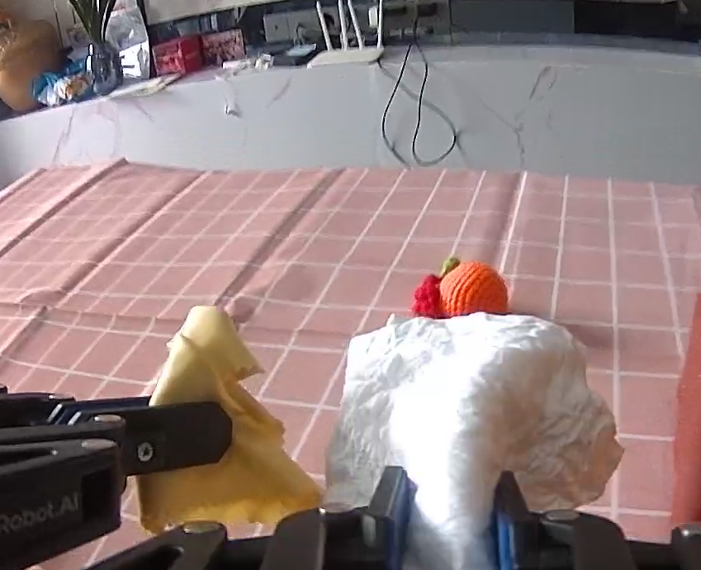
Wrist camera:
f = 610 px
Prompt: I'd like to know how much farther the surface at (554,30) is than the surface at (681,114) from where the camera is.
Response: 0.26 metres

Prompt: depth from camera for the surface at (571,223)
Response: 0.45 metres

Prompt: What depth does the camera see the surface at (2,33) at?
Response: 2.02 metres

